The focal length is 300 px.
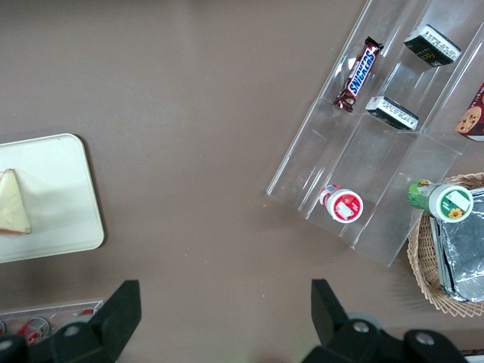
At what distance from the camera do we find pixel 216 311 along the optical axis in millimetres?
665

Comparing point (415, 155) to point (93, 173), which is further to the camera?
point (93, 173)

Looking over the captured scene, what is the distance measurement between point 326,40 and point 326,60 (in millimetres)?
39

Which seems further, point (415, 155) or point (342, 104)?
point (342, 104)

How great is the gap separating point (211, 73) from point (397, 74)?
36.0 centimetres

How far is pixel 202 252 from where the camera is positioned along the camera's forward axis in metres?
0.646

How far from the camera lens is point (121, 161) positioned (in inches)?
24.42

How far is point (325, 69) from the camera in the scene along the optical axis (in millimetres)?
591

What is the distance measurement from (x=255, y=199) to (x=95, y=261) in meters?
0.370

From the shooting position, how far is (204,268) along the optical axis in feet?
2.134

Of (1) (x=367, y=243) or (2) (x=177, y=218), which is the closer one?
(1) (x=367, y=243)

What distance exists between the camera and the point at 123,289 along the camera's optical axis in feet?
0.420

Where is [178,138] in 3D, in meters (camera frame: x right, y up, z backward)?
(-0.139, 0.083, -0.613)

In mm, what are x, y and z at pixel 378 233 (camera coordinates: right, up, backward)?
(228, -94, -521)

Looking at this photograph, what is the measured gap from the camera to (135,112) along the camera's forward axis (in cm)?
60.5

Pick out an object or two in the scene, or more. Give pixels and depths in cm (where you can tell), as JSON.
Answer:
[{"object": "sandwich", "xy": [11, 204]}, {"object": "tray", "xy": [61, 188], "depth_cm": 62.8}]

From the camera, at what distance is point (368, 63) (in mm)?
514

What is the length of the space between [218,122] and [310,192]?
240mm
